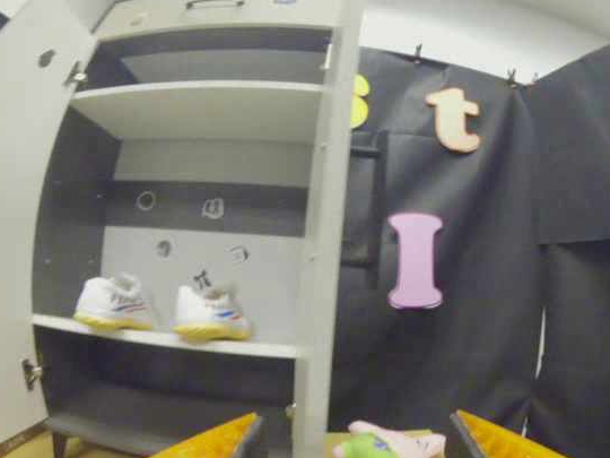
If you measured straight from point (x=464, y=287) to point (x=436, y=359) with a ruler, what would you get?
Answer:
26.2 cm
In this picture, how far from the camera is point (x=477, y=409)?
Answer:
93.5 cm
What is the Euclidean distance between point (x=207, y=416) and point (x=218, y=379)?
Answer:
12.8 cm
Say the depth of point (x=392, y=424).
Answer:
93.3 cm
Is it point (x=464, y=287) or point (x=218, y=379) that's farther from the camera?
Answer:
point (x=464, y=287)
